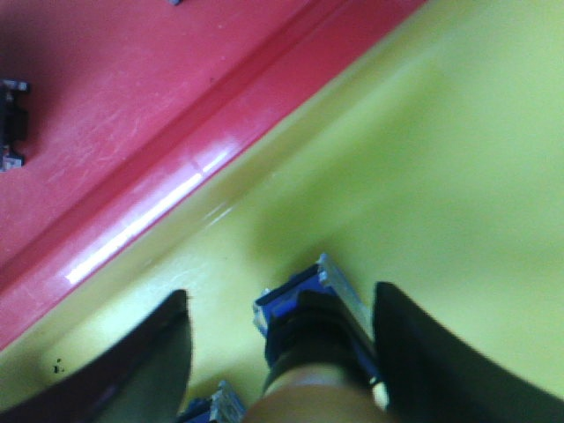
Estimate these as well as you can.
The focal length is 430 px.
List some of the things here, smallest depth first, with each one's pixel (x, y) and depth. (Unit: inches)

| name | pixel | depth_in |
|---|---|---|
| black plastic part | [321, 329] | 4.6 |
| blue electronic component | [324, 279] | 5.5 |
| red plastic tray | [132, 106] | 6.1 |

